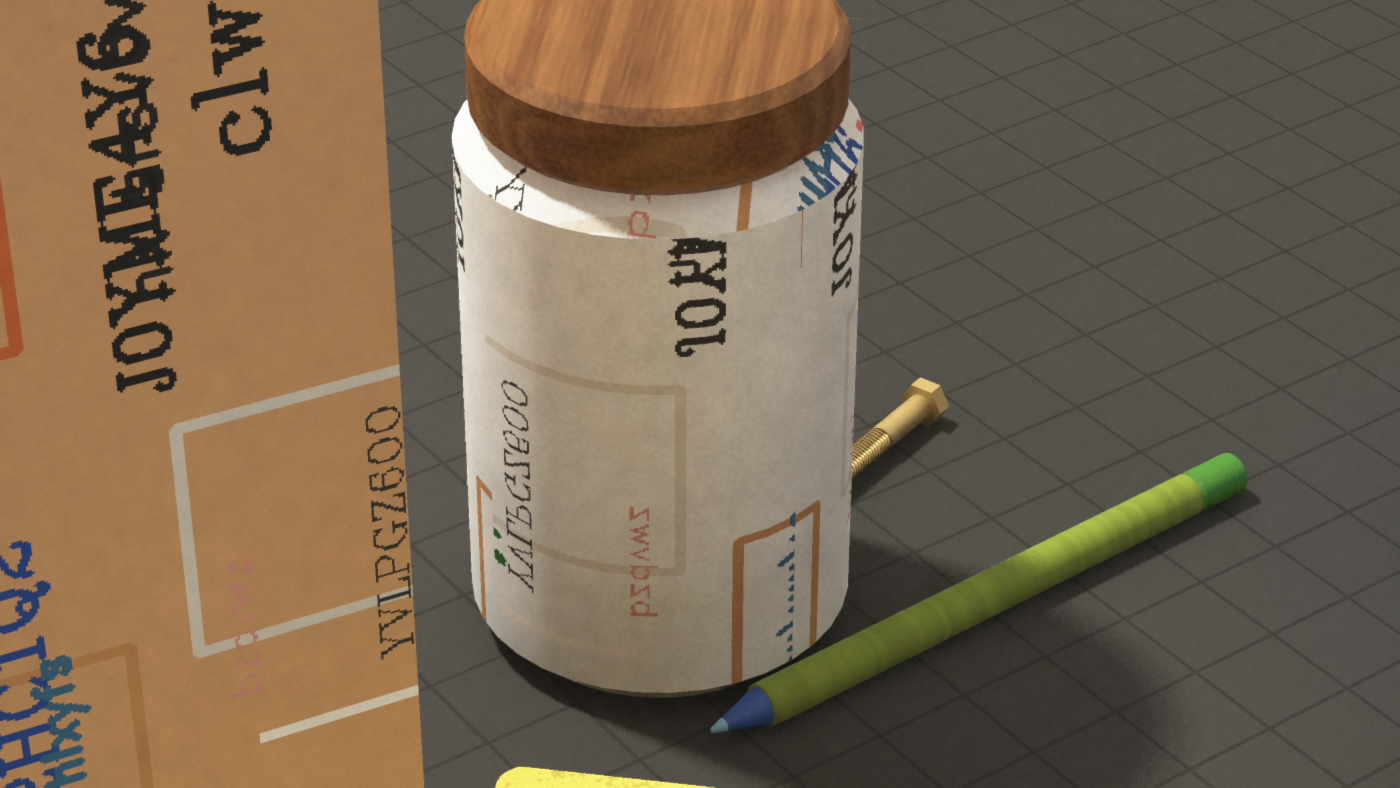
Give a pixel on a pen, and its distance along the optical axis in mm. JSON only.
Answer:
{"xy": [983, 595], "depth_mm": 562}

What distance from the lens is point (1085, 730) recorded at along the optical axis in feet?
1.781

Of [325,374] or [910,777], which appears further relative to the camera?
[910,777]

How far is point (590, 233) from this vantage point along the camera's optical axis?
493 millimetres

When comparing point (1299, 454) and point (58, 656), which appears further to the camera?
point (1299, 454)

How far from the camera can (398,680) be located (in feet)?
1.347

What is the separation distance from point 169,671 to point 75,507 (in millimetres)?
29

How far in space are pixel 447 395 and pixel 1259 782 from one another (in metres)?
0.179

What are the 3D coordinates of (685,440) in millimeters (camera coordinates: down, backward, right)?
(7, -513, -2)

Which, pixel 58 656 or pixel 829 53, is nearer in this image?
pixel 58 656

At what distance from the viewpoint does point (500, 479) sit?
532 millimetres

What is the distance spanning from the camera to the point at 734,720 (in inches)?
21.15

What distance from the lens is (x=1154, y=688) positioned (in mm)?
552

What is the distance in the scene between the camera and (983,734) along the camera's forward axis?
0.542 m

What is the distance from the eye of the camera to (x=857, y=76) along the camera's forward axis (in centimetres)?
72.9

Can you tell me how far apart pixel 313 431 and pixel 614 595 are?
0.500 ft

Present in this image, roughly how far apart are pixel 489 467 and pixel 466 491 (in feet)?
0.214

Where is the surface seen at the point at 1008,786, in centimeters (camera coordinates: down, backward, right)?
(6.4, -53.1, 5.0)
